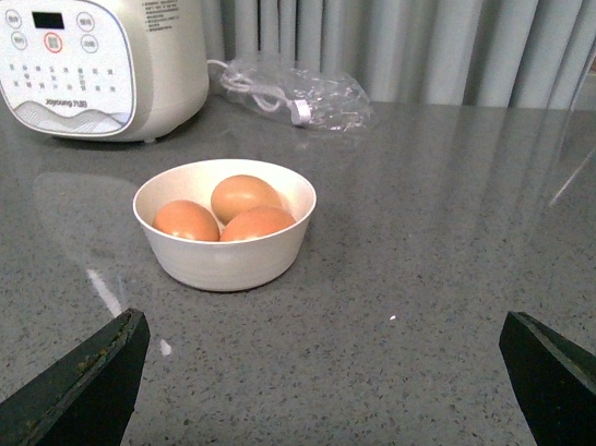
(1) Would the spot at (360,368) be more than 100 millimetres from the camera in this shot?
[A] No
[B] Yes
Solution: B
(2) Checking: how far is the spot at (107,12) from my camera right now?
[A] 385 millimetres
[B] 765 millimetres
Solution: A
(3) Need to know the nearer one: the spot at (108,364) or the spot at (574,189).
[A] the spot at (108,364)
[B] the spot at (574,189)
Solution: A
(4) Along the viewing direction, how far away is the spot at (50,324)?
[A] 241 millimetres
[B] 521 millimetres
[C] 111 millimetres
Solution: A
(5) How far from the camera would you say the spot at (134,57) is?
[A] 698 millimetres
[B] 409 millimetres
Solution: B
